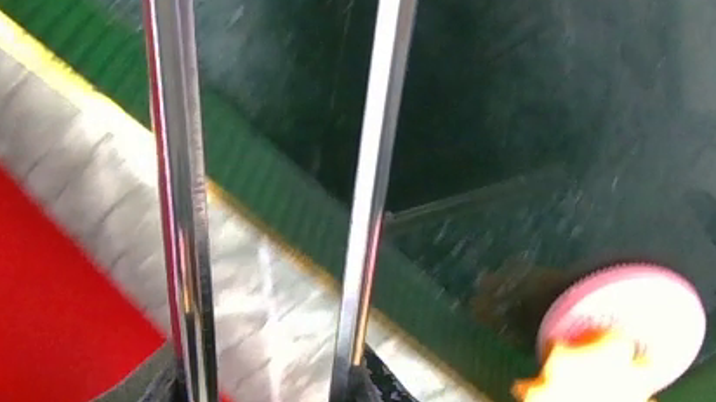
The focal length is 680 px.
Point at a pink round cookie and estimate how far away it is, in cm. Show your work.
Position in the image: (640, 300)
Edge pixels: (559, 299), (702, 342)
Span in the image = sqrt((702 - 559)^2 + (342 - 299)^2) = 149 px
Physical span: about 4.3 cm
Depth = focal length * physical span / span in the image = 680 * 4.3 / 149 = 19.6 cm
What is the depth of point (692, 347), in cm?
18.8
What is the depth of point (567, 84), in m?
0.156
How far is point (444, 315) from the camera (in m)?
0.187
